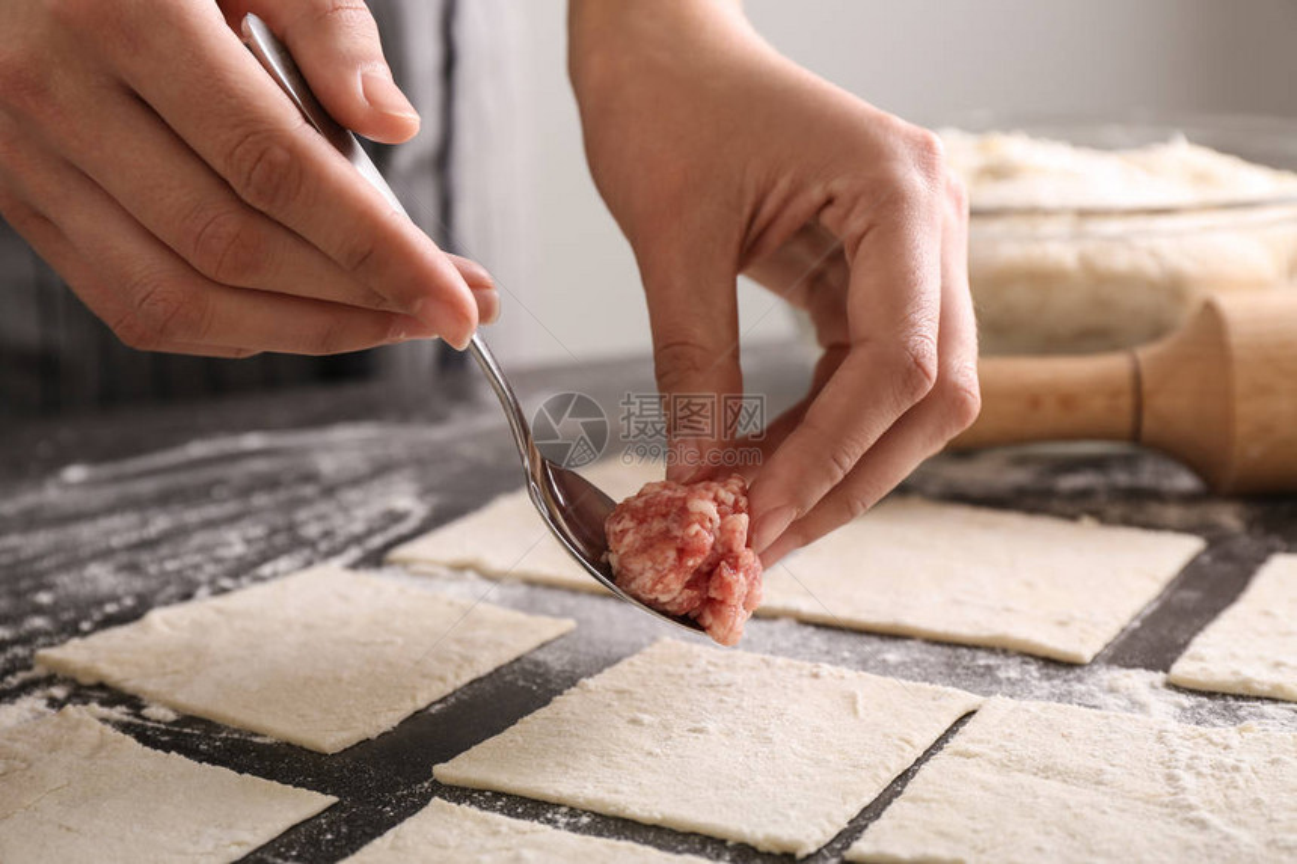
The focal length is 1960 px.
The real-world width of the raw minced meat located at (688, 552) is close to 0.033 m.
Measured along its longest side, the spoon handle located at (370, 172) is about 0.111 m.
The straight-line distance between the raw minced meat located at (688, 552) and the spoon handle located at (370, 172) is 0.106 m.
